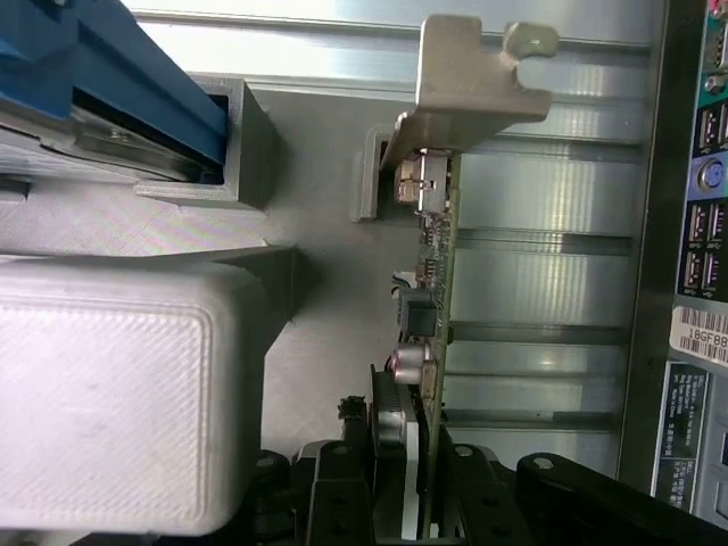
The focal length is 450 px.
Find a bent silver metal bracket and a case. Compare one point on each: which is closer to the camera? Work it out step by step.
Bent silver metal bracket: pixel (473, 74), depth ~ 7.0 cm
Case: pixel (701, 263), depth ~ 16.6 cm
Depths: 7.0 < 16.6
Closer to the camera: bent silver metal bracket
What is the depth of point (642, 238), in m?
0.179
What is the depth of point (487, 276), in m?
0.192
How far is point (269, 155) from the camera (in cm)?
17.5
